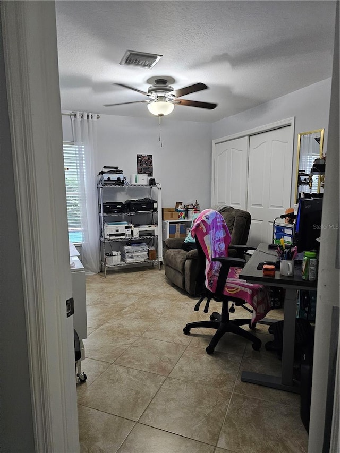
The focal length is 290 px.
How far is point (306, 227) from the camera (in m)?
2.088
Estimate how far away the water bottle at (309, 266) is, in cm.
181.7
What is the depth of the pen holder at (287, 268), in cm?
191.1
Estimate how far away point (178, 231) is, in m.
5.125
